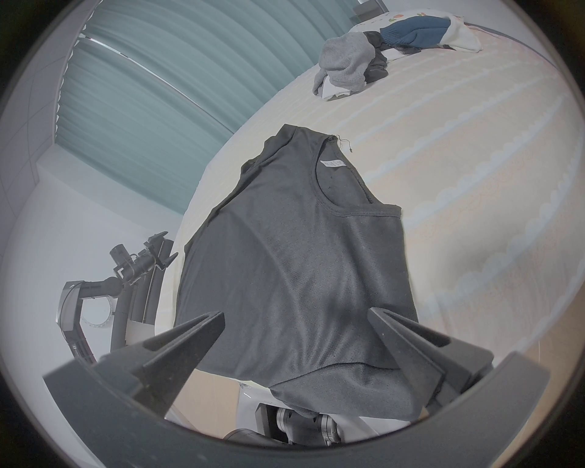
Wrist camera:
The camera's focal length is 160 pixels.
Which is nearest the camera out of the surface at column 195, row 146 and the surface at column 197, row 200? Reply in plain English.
That would be the surface at column 197, row 200.
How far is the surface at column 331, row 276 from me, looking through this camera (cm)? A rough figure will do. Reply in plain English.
That's 16 cm.
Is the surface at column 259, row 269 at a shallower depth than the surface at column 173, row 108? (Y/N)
Y
